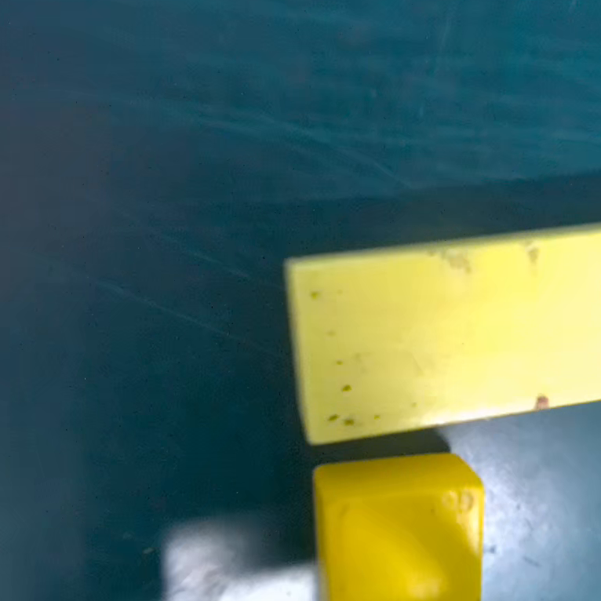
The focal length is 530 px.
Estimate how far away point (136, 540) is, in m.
0.10
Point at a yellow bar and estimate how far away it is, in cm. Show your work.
Position in the image: (486, 326)
Edges: (533, 233), (553, 406)
Apparent size = √((553 − 533)² + (406 − 233)²) = 174 px
True size ≈ 2.9 cm
Depth = focal length × true size / apparent size = 530 × 2.9 / 174 = 8.8 cm
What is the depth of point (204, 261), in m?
0.10
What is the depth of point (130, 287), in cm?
9.4
